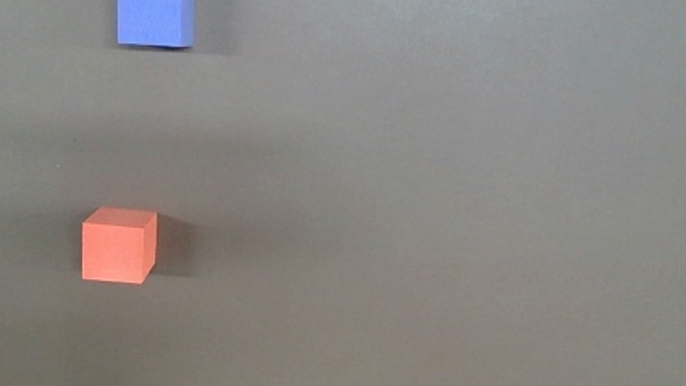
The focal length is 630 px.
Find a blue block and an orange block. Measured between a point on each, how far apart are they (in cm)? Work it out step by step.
Blue block: at (154, 7), depth ≈ 57.2 cm
Orange block: at (118, 238), depth ≈ 62.6 cm
Gap across the image ≈ 22.3 cm
Depth gap = 62.6 − 57.2 = 5.4 cm
Straight-line distance = √(gap across the image² + depth gap²) = √(22.3² + 5.4²) = 22.9 cm
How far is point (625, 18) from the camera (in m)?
0.637
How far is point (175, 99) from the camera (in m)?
0.652
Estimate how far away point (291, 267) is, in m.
0.697
